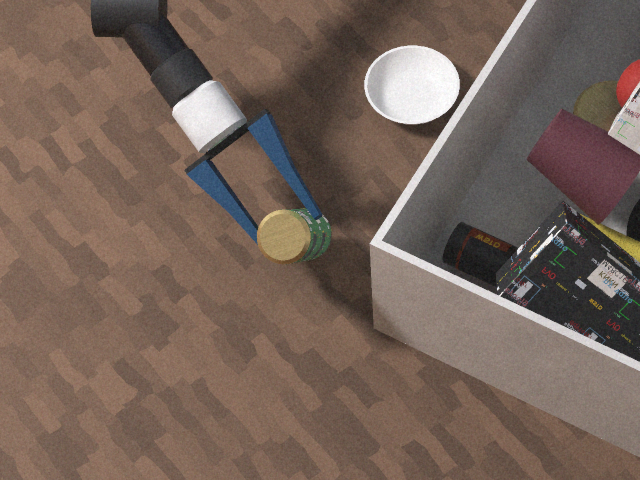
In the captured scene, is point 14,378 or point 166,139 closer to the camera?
point 14,378

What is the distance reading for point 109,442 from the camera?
6.748 feet

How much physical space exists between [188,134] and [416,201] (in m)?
0.240

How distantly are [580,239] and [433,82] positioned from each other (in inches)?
14.57

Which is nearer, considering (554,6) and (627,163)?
(627,163)

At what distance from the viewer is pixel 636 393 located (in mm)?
1920

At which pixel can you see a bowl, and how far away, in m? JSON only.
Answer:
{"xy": [412, 84], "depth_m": 2.255}

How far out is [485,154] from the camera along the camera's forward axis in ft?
7.159

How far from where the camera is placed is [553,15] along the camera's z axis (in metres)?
2.190

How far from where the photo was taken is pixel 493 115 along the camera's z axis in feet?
7.028

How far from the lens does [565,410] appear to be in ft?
6.649

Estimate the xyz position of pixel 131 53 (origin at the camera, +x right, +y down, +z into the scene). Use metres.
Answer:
(-0.209, -0.207, 2.298)

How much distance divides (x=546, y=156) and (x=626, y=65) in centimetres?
25.3

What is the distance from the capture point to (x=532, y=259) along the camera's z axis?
1959 millimetres

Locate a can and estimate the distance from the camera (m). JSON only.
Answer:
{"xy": [293, 236], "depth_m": 1.999}

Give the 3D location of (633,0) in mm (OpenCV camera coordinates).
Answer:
(348, -266, 2300)

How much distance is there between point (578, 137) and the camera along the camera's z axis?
2.048 meters

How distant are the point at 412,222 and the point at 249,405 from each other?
0.807 feet
